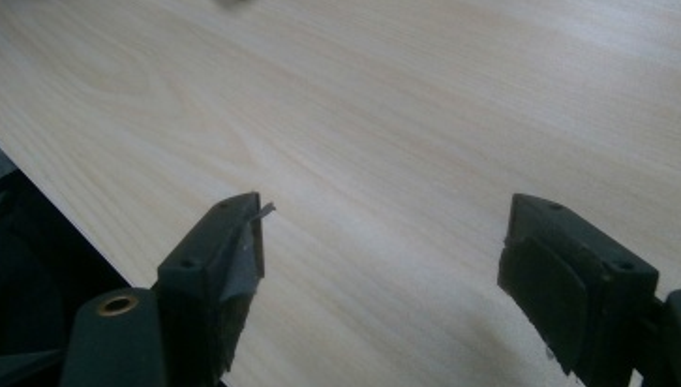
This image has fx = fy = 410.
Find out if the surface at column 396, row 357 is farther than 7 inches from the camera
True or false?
false
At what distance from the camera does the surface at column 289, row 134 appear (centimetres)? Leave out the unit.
17.0
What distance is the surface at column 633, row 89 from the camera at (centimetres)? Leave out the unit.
15.8
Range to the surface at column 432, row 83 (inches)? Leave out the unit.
6.8
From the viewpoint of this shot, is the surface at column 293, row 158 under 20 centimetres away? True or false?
true
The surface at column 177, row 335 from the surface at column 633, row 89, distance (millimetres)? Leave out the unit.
180
